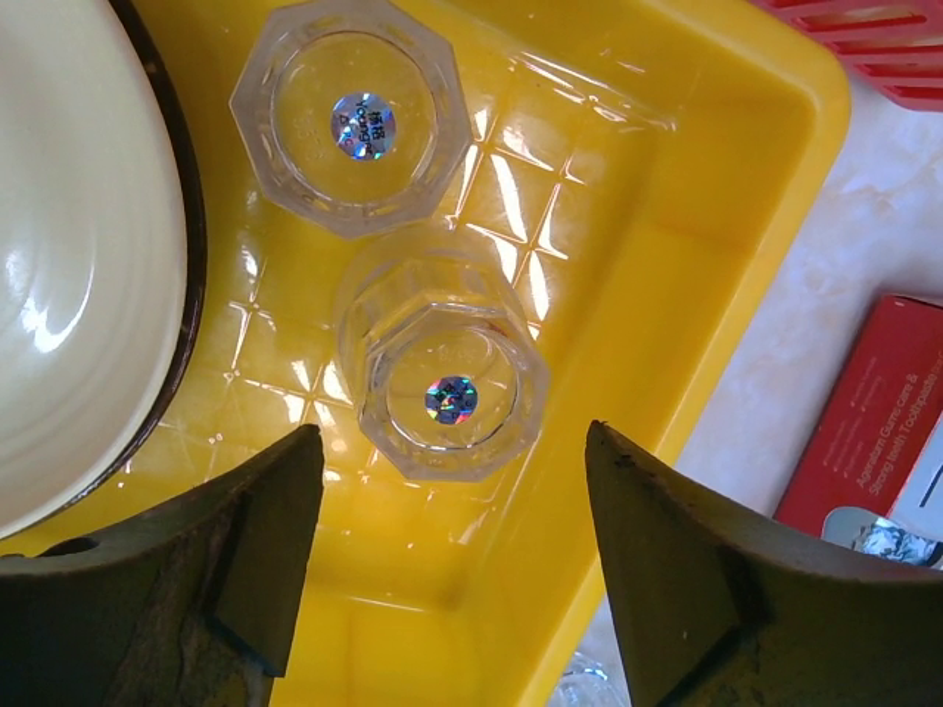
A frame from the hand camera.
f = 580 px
If the tray near (659, 136) were slid straight up to the top edge of the photo, would it still be in the left half?
no
To slide the tray near (659, 136) away from the centre of the photo, which side of it should you push on, left or right?
left
